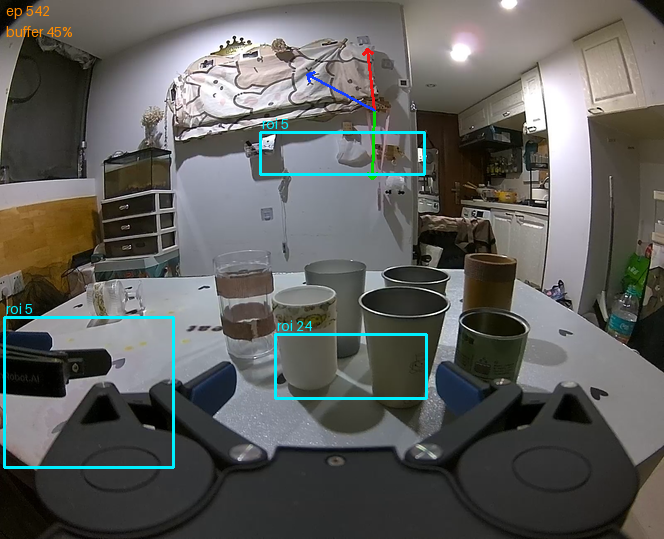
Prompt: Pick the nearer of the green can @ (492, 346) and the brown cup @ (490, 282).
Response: the green can

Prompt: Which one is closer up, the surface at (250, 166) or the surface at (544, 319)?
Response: the surface at (544, 319)

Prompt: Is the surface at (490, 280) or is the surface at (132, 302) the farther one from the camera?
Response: the surface at (132, 302)

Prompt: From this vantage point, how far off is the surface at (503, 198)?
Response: 243.5 cm

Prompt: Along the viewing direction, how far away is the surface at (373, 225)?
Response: 129.3 cm

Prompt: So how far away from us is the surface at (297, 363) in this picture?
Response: 28.6 cm

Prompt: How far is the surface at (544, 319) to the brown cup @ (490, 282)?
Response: 20.5 cm

